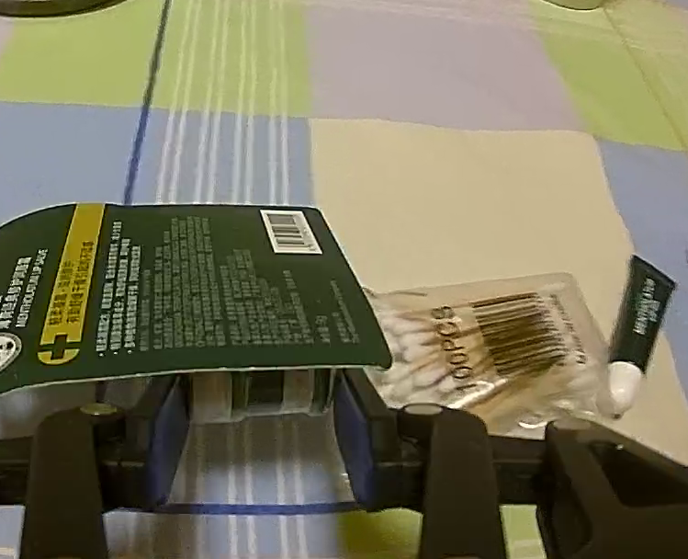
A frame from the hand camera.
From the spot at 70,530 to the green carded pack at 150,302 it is 9.2 cm.
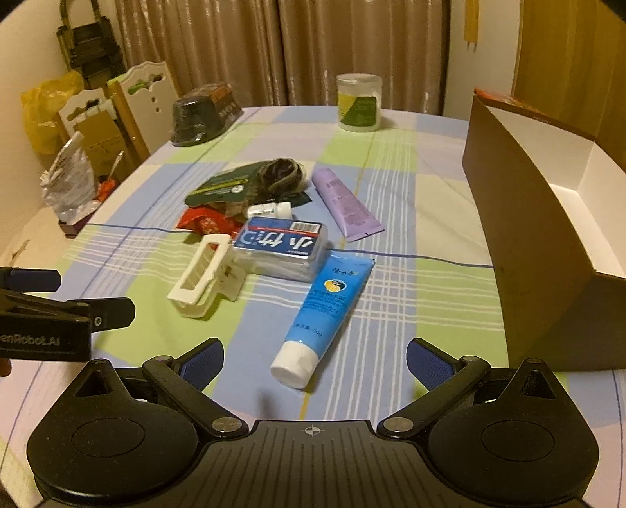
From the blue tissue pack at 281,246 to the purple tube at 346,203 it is 10.2 cm.
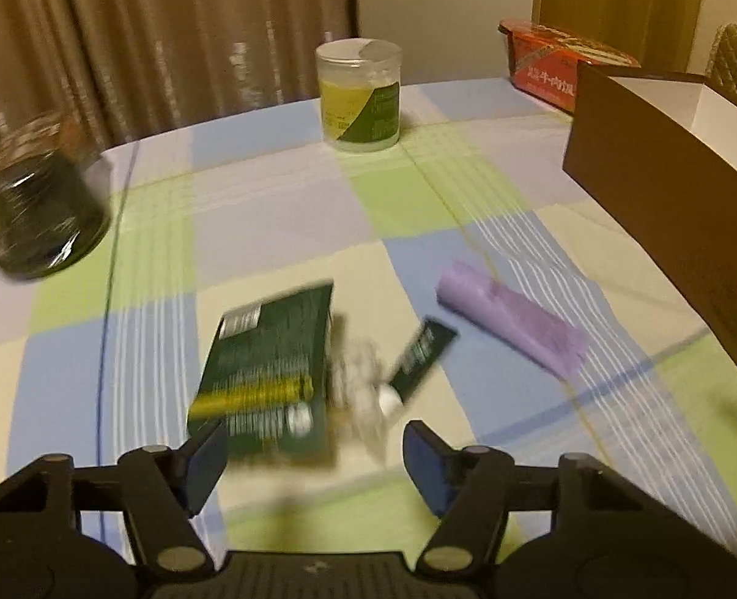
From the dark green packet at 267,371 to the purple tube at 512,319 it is 15.4 cm.
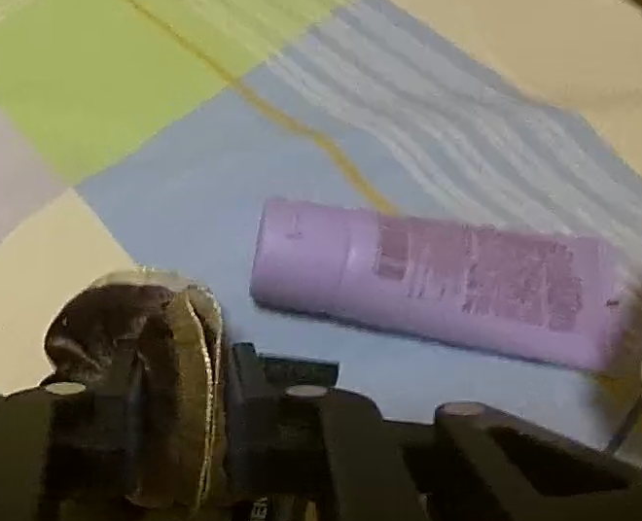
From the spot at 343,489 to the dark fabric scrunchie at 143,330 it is 7.2 cm.
